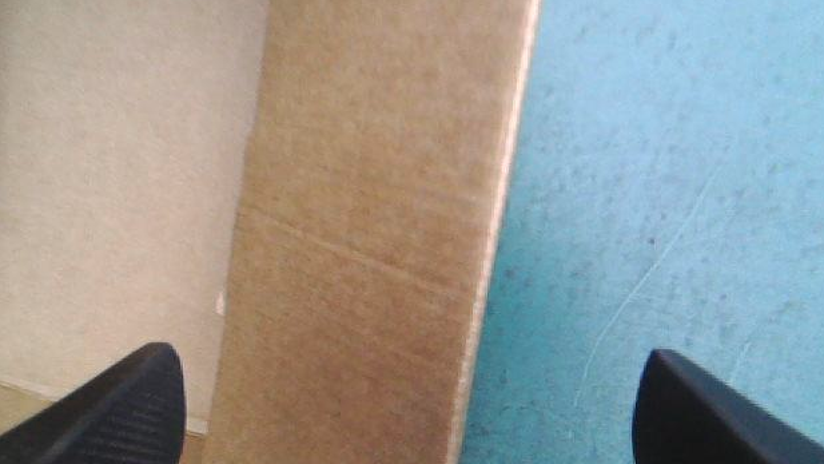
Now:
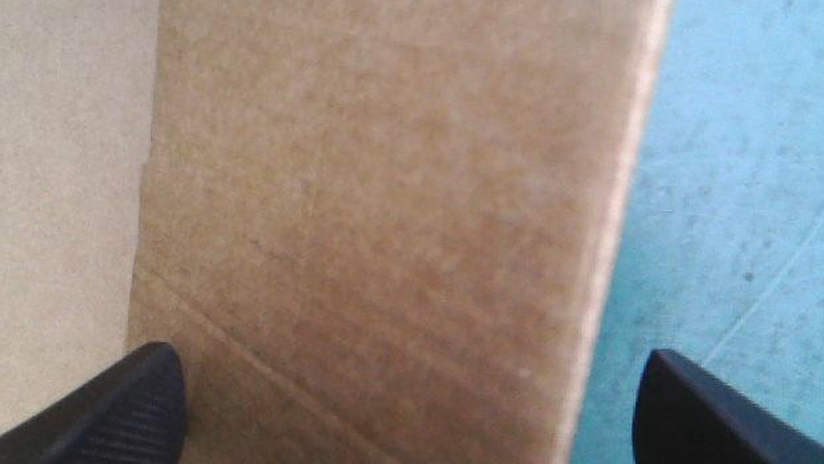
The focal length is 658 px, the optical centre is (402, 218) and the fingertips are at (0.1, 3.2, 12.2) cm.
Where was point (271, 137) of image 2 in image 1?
[337, 99]
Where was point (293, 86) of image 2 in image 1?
[351, 66]
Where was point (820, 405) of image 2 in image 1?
[707, 338]
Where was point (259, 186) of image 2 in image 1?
[328, 131]
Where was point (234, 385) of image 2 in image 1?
[307, 262]
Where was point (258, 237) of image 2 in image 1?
[326, 163]
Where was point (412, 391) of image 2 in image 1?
[416, 227]
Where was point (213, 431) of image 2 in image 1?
[291, 297]
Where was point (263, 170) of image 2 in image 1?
[331, 121]
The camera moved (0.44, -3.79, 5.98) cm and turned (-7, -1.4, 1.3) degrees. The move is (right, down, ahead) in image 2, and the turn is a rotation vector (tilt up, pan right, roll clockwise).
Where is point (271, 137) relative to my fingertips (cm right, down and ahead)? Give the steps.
Same point in image 1: (337, 99)
Lens distortion: small
With the camera's turn undone = (337, 99) rotated by (7, 1.4, -1.3) degrees = (348, 15)
Shift in y = 15 − 137 = -122 px
Pixels from centre = 15 − 218 = -203 px
Depth = (focal length × move down − pixels from centre × move ahead) / shift = (658 × (-3.79) − (-203) × 5.98) / (-122) = (-2493.82 − (-1213.94)) / (-122) = -1279.88 / (-122) = 10.5 cm
Right of the camera = (x − centre x) × depth / focal length = (271 − 402) × 10.5 / 658 = -2.1 cm
Down from the camera = (y − centre y) × depth / focal length = (137 − 218) × 10.5 / 658 = -1.3 cm
From the fingertips = (right, down, depth) − fingertips = (-2.1, -1.3, 10.5) − (0.1, 3.2, 12.2) = (-2.2, -4.5, -1.7) cm
Would closing now pinch that exact spot? no
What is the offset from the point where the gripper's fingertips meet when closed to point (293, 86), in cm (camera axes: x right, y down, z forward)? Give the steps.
Same point in image 1: (351, 66)
Lens distortion: small
With the camera's turn undone = (351, 66) rotated by (7, 1.4, -1.3) degrees = (361, -20)
Shift in y = -20 − 86 = -106 px
Pixels from centre = -20 − 218 = -238 px
Depth = (focal length × move down − pixels from centre × move ahead) / shift = (658 × (-3.79) − (-238) × 5.98) / (-106) = (-2493.82 − (-1423.24)) / (-106) = -1070.58 / (-106) = 10.1 cm
Right of the camera = (x − centre x) × depth / focal length = (293 − 402) × 10.1 / 658 = -1.7 cm
Down from the camera = (y − centre y) × depth / focal length = (86 − 218) × 10.1 / 658 = -2.0 cm
From the fingertips = (right, down, depth) − fingertips = (-1.7, -2.0, 10.1) − (0.1, 3.2, 12.2) = (-1.8, -5.2, -2.1) cm
Would closing now pinch that exact spot? no
